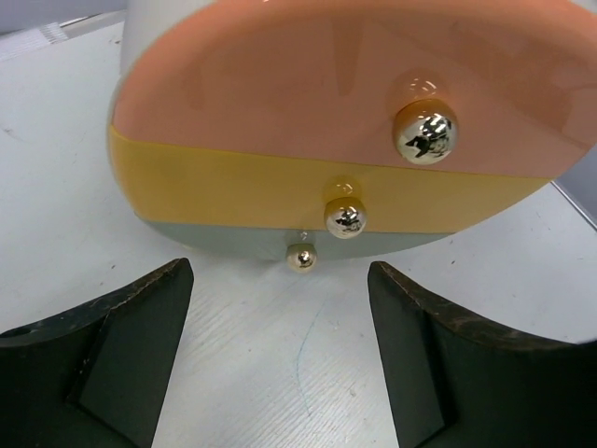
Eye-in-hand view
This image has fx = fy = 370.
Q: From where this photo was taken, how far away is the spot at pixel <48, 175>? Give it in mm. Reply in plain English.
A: Along the camera's viewing axis, the spot at pixel <48, 175> is 297 millimeters out.
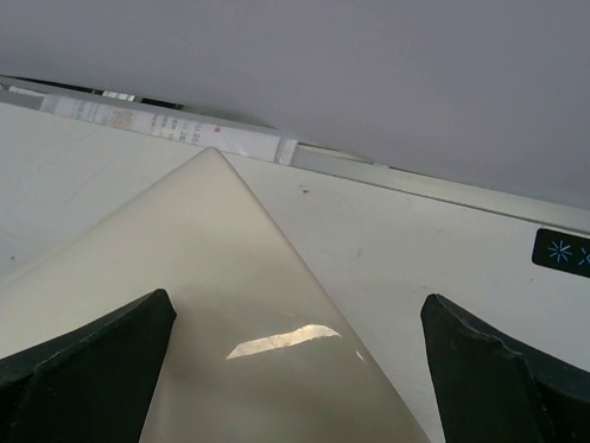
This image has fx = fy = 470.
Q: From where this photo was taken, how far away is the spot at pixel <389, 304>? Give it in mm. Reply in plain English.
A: Along the camera's viewing axis, the spot at pixel <389, 304> is 388 millimeters out.
